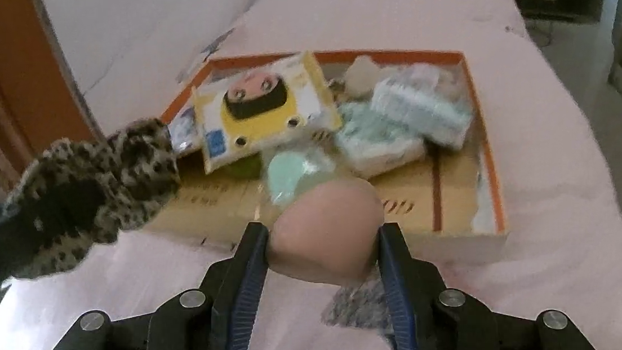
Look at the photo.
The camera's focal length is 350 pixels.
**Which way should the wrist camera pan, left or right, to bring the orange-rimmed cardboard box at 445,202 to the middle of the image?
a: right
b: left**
a

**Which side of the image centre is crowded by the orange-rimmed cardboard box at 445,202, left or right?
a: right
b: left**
a

